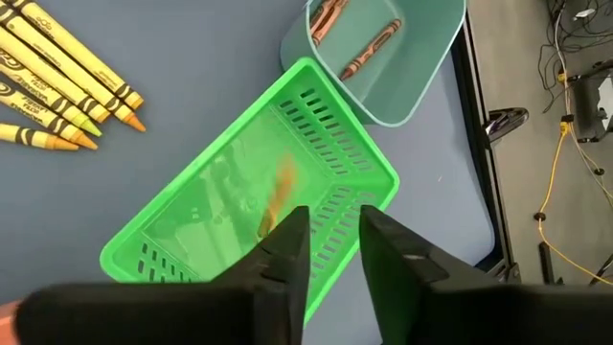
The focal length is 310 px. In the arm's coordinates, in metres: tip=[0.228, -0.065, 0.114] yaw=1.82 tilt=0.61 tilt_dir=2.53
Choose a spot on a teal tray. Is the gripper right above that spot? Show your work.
Teal tray: pixel (385, 58)
Going straight down, the gripper lands at: (238, 202)
Gap right in the image ≈ 0.136 m
Gap up in the image ≈ 0.127 m
Image right, in the arm's axes = (cos(yaw), sin(yaw)) = (cos(1.82), sin(1.82)) = (-0.247, 0.969)
Image up, in the arm's axes = (-sin(yaw), cos(yaw)) = (-0.969, -0.247)
Move = gap right * image right + gap up * image up = 0.136 * (-0.247, 0.969) + 0.127 * (-0.969, -0.247) = (-0.157, 0.100) m
Goal = tip + move = (0.228, -0.065) + (-0.157, 0.100) = (0.071, 0.035) m
Distance to move = sqrt((-0.157)^2 + 0.100^2) = 0.186 m
Lined up (within 0.02 m)? 0.186 >= 0.02, so no
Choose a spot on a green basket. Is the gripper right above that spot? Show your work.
Green basket: pixel (251, 213)
Going straight down, the gripper lands at: (238, 202)
Gap right in the image ≈ 0.009 m
Gap up in the image ≈ -0.008 m
Image right, in the arm's axes = (cos(yaw), sin(yaw)) = (cos(1.82), sin(1.82)) = (-0.247, 0.969)
Image up, in the arm's axes = (-sin(yaw), cos(yaw)) = (-0.969, -0.247)
Move = gap right * image right + gap up * image up = 0.009 * (-0.247, 0.969) + (-0.008) * (-0.969, -0.247) = (0.006, 0.011) m
Goal = tip + move = (0.228, -0.065) + (0.006, 0.011) = (0.234, -0.054) m
Distance to move = sqrt(0.006^2 + 0.011^2) = 0.013 m
Lined up (within 0.02 m)? 0.013 < 0.02, so yes
